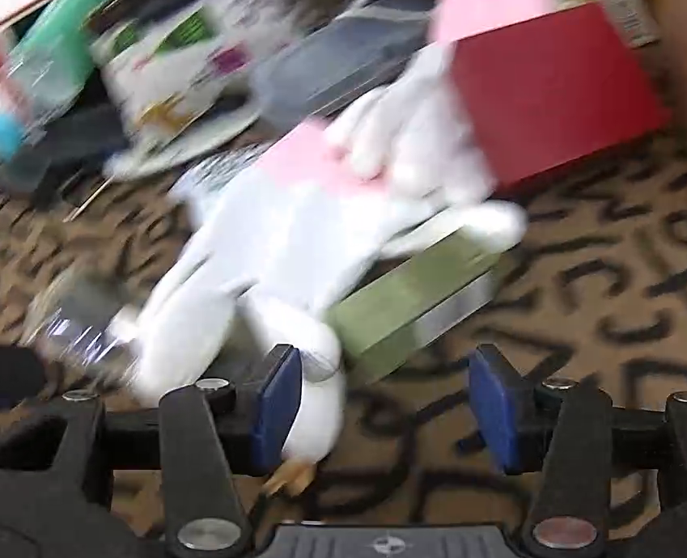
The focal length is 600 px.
Estimate depth: pixel (296, 289). Report lengths in inches. Just the number.
8.8
Estimate the distance between the camera and pixel (384, 28). Report lengths in inches. Just the number.
13.8
depth of pixel (446, 259)
Report lengths in inches. Just the number.
8.8
How far off is pixel (536, 357) from whoever took this picture (inches)? Just the number.
7.9
the depth at pixel (107, 40) (inches)? Just the number.
13.6
What's the camera's distance to pixel (623, 202) (inches)? Just the number.
9.5
what is distance of pixel (456, 336) to the camera
Report lengths in inches. Just the number.
8.5
Kindly provide the distance between pixel (296, 289) and pixel (623, 202). Report lengths in inches. Just the number.
5.7
